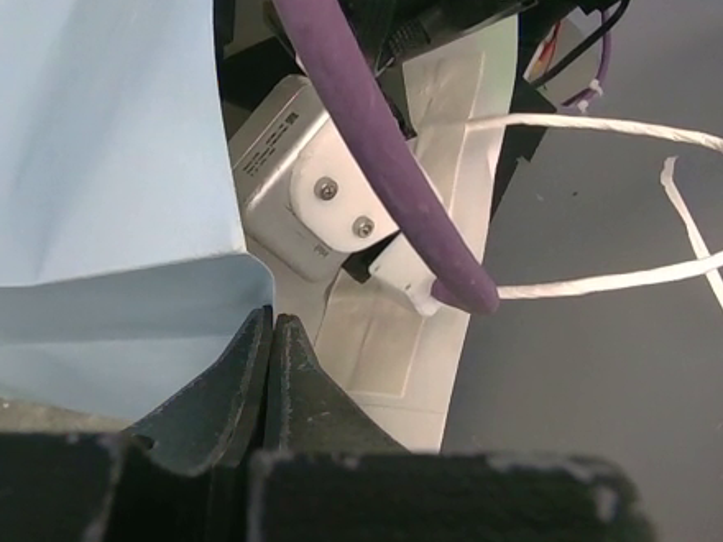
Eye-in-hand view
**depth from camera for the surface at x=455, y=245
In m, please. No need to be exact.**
0.10 m.

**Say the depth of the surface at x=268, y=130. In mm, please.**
161 mm.

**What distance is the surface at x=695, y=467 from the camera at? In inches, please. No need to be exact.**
22 in.

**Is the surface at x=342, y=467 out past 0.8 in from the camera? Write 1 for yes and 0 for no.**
1

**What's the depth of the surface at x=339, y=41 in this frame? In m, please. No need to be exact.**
0.09 m.

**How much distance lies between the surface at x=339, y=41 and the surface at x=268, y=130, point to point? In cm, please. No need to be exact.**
8 cm.

